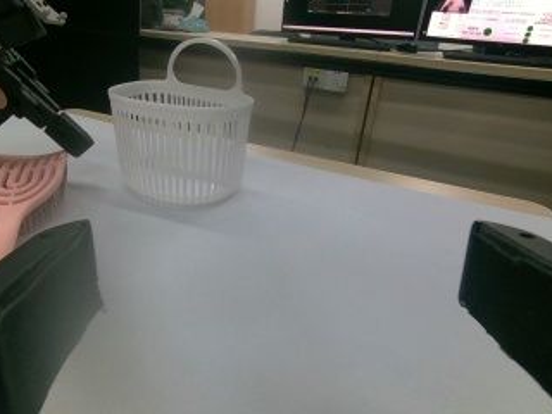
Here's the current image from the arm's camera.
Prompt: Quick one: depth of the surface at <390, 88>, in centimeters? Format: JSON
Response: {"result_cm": 143}

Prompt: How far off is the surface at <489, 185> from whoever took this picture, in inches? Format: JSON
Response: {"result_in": 58}

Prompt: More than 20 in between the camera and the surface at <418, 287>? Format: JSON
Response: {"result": false}

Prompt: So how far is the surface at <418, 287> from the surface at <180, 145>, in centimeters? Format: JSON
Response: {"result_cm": 22}

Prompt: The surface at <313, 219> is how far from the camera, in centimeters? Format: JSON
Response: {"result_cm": 35}

